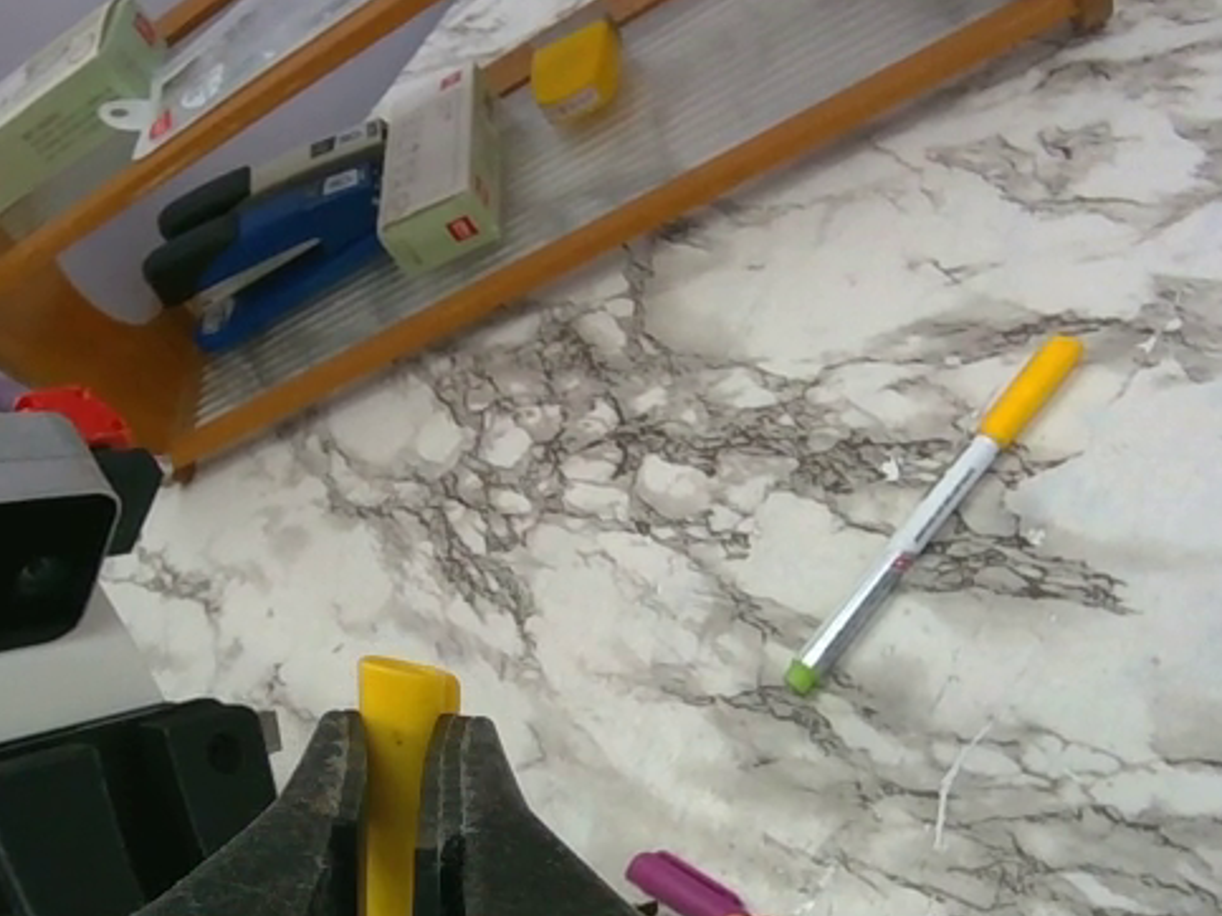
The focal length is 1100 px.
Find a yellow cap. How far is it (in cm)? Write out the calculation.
Position in the image: (1010, 416)
Edges: (992, 437), (1073, 339)
Span in the image = √((1073 - 992)² + (437 - 339)²) = 127 px
True span ≈ 4.2 cm
Depth = focal length · true span / span in the image = 1100 · 4.2 / 127 = 36.4 cm
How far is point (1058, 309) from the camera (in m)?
0.372
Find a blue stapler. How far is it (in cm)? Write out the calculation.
Position in the image: (264, 254)
Edges: (251, 197), (313, 298)
Span in the image = √((313 - 251)² + (298 - 197)²) = 119 px
True span ≈ 6.3 cm
Depth = focal length · true span / span in the image = 1100 · 6.3 / 119 = 58.2 cm
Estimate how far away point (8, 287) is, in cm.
50.3
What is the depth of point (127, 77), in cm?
49.2
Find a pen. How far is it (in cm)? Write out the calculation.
Position in the image: (1056, 360)
Edges: (792, 689), (1071, 339)
Span in the image = √((1071 - 792)² + (689 - 339)²) = 448 px
True span ≈ 14.7 cm
Depth = focal length · true span / span in the image = 1100 · 14.7 / 448 = 36.1 cm
